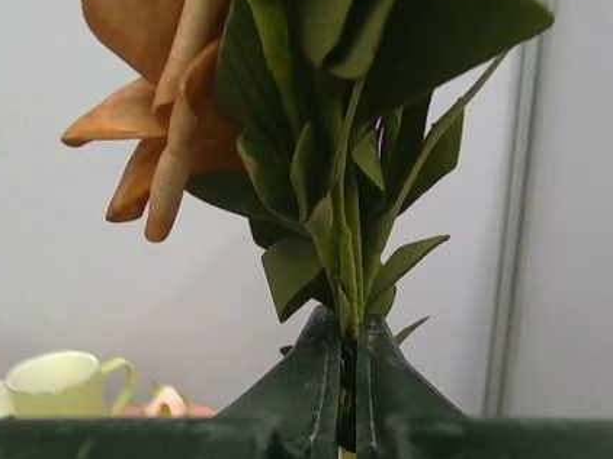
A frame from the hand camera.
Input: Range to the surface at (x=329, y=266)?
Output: 11.2 cm
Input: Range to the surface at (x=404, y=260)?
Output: 13.7 cm
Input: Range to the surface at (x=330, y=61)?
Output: 8.9 cm
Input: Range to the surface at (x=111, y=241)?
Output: 70.9 cm
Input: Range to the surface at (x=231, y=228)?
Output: 72.2 cm
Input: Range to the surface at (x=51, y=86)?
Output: 65.5 cm
